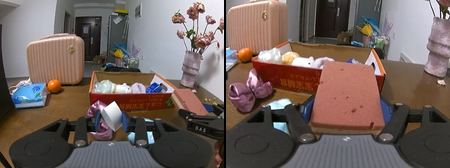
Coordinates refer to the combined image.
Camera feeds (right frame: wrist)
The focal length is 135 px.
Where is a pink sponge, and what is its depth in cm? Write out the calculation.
Location: (347, 96)
Endpoints: (315, 97), (379, 98)
Size in pixels = sqrt((379 - 315)**2 + (98 - 97)**2) = 64 px
Actual size ~ 6.3 cm
Depth = focal length * actual size / size in pixels = 135 * 6.3 / 64 = 13.3 cm
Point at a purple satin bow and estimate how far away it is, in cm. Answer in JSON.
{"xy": [249, 90], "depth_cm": 22.0}
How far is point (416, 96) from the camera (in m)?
0.331
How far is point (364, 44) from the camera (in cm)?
282.3
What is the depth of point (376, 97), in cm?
13.0
